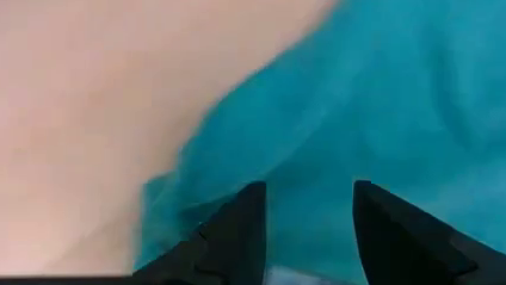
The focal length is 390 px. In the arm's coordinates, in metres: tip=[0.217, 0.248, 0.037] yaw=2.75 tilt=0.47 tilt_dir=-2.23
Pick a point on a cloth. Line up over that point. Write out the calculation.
Cloth: pixel (464, 91)
Where the gripper would land: (291, 195)
Offset right in the picture ≈ 0.076 m
Offset up in the picture ≈ 0.043 m
Picture right, in the arm's axes = (cos(yaw), sin(yaw)) = (cos(2.75), sin(2.75)) = (-0.924, 0.382)
Picture up, in the arm's axes = (-sin(yaw), cos(yaw)) = (-0.382, -0.924)
Move = offset right × picture right + offset up × picture up = 0.076 × (-0.924, 0.382) + 0.043 × (-0.382, -0.924) = (-0.087, -0.011) m
New position = tip + move = (0.217, 0.248) + (-0.087, -0.011) = (0.130, 0.237) m
Length of the move = √((-0.087)² + (-0.011)²) = 0.088 m
Already lined up (within 0.02 m)? 0.088 ≥ 0.02, so no
